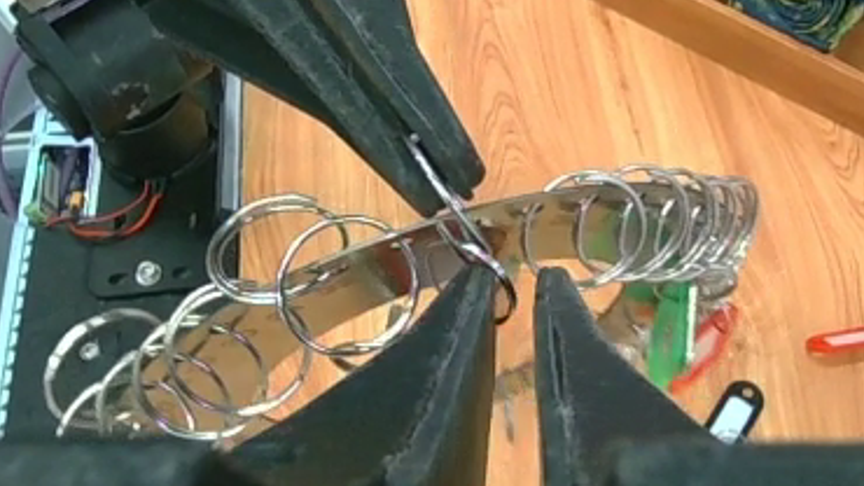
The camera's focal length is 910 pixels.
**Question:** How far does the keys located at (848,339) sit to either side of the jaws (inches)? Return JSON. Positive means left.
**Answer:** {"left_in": -6.9}

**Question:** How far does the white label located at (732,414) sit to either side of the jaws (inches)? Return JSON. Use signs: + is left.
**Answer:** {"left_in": -4.1}

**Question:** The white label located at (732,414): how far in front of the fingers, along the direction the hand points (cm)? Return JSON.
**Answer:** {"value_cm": 13.6}

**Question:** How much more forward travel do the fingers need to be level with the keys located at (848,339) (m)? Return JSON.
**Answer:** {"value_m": 0.179}

